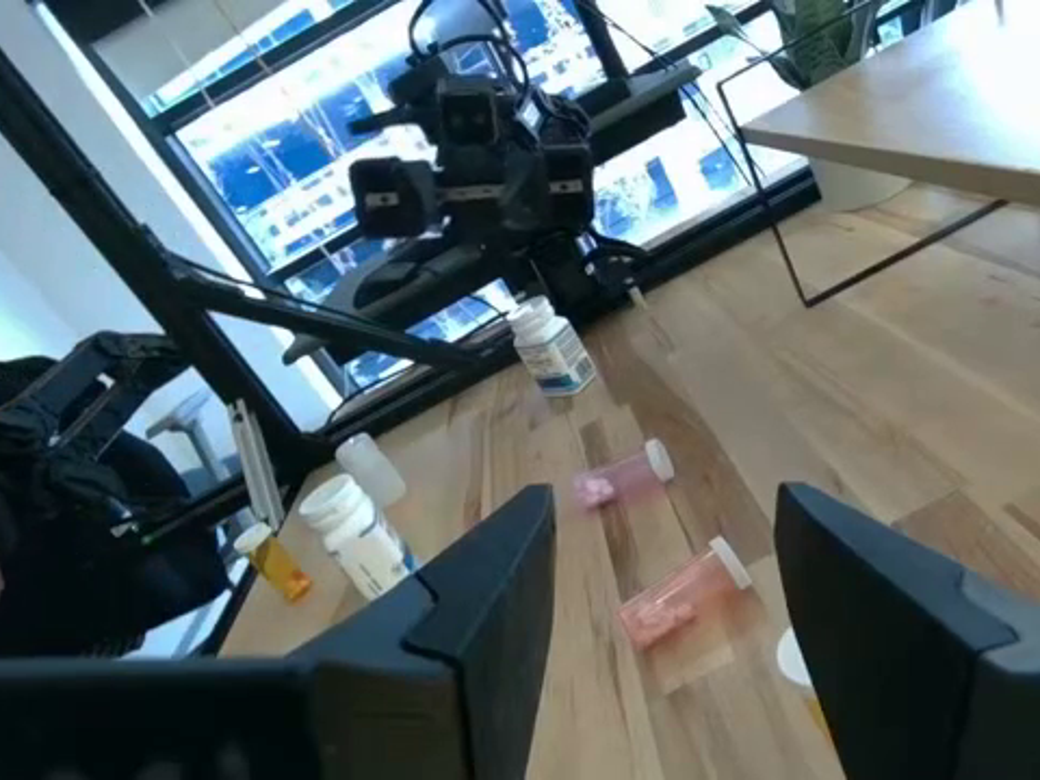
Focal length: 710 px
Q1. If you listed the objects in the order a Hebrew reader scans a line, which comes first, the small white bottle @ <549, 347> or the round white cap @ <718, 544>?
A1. the round white cap

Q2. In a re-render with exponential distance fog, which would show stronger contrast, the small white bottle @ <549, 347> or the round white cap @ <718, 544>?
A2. the round white cap

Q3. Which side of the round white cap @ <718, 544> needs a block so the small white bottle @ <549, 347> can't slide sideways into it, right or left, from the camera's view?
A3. left

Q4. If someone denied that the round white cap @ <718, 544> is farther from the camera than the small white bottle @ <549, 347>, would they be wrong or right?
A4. right

